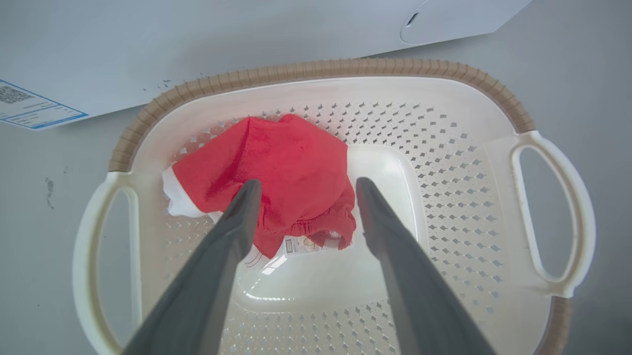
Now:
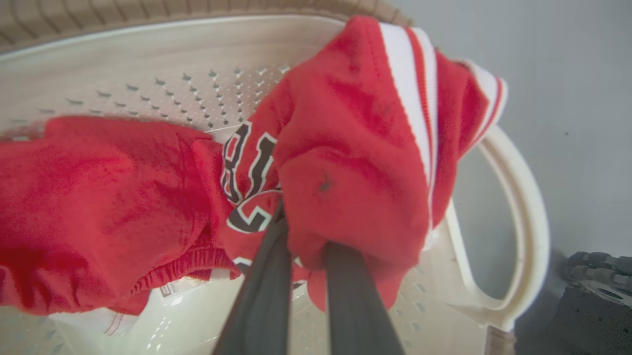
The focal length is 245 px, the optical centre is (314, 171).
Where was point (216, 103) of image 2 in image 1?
[362, 117]
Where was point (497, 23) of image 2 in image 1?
[573, 92]
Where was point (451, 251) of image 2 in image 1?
[523, 241]
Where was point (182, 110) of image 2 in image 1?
[341, 119]
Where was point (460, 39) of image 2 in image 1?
[538, 100]
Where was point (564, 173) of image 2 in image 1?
out of view
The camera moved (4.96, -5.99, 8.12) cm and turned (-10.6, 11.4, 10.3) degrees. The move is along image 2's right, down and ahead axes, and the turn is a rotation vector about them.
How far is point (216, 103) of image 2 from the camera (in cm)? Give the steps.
In image 1: (362, 117)
Lens distortion: small
Corrected for the turn = (362, 117) rotated by (10.6, -11.4, -10.3) degrees = (299, 64)
Shift in x = 299 - 216 = 83 px
Pixels from centre = 299 - 314 = -15 px
Depth = (focal length * move right - pixels from centre * move ahead) / shift = (245 * 4.96 - (-15) * 8.12) / 83 = (1215.2 - (-121.8)) / 83 = 1337 / 83 = 16.1 cm
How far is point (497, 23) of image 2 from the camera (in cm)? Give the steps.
In image 1: (573, 92)
Lens distortion: too large to triangulate
Estimated depth: about 30.5 cm
